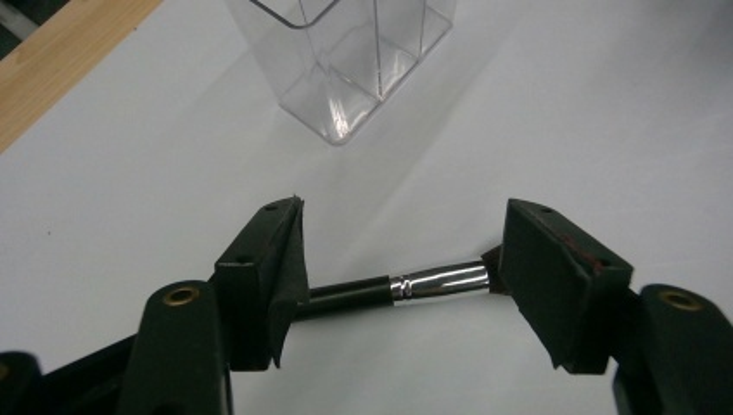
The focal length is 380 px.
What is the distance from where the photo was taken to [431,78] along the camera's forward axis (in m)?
0.252

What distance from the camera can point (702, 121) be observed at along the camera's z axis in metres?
0.231

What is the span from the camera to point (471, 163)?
0.761 ft

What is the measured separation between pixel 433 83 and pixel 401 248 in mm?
114

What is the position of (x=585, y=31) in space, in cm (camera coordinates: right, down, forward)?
(15.0, -12.1, 25.7)

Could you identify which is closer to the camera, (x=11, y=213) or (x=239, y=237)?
(x=239, y=237)

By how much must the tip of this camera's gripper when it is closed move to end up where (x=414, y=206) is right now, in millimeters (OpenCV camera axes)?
(19, -8, 112)

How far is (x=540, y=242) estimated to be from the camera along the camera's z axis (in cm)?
8.4

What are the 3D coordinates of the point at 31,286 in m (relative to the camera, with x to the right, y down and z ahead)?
(-0.203, 0.047, 0.226)

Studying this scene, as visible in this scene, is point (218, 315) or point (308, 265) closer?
point (218, 315)

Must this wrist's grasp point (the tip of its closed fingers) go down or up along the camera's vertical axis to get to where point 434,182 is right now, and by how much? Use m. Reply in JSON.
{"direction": "up", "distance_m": 0.023}

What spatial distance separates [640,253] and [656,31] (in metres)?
0.158

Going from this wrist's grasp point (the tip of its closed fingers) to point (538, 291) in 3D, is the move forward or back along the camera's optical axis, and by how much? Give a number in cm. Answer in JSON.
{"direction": "back", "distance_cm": 2.8}

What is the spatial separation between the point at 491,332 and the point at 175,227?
0.196 m

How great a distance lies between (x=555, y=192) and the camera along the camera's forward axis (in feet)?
0.731

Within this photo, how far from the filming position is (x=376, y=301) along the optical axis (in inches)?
7.75

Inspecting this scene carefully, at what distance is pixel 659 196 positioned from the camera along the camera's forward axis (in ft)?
0.716

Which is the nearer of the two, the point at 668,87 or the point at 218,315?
the point at 218,315

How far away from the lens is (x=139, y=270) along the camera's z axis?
22.5cm

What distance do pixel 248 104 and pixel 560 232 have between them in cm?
22.7

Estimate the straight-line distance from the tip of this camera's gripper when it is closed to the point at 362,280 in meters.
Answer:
0.095

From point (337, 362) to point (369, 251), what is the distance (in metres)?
0.063

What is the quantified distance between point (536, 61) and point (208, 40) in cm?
23.4

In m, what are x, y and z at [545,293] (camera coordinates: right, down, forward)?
(0.039, 0.019, 0.082)

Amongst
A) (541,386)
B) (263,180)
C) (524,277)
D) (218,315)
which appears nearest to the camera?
(218,315)

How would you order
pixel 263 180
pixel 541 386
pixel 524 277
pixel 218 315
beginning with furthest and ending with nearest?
pixel 263 180, pixel 541 386, pixel 524 277, pixel 218 315

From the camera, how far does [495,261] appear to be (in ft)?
0.639
